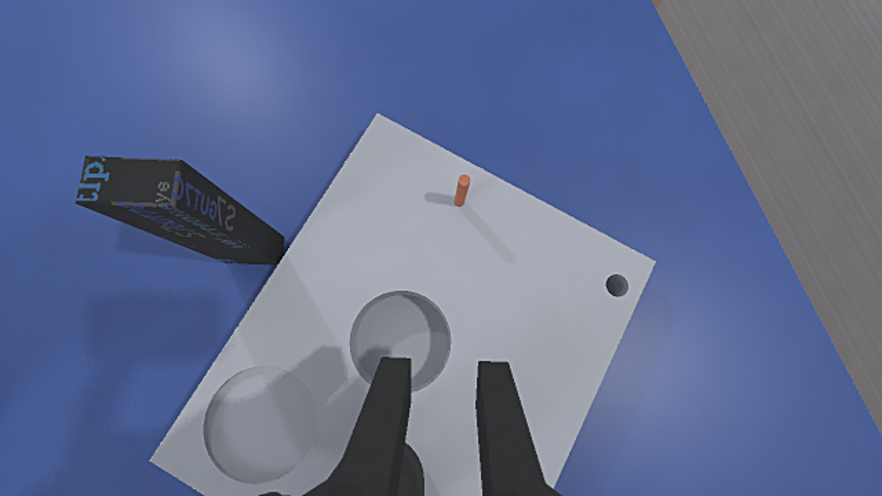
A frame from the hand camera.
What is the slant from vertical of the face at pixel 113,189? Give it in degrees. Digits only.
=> 90
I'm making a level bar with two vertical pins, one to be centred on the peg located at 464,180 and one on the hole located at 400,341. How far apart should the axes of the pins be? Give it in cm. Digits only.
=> 7.1
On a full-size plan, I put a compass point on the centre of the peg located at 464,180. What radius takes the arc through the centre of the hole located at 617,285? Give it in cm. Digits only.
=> 8.4
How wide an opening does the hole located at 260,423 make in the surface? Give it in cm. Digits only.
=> 4.8
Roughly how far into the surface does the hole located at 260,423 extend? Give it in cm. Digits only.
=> 0.3
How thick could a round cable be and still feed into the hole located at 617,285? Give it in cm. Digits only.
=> 1.1
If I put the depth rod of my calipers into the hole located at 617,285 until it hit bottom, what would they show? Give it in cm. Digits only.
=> 1.4
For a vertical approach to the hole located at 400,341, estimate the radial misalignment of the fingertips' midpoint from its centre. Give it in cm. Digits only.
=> 2.1
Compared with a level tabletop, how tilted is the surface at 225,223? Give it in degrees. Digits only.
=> 90
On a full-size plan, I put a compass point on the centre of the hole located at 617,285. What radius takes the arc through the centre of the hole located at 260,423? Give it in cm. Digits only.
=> 17.0
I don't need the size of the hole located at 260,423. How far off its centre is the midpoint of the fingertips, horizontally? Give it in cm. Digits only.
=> 7.9
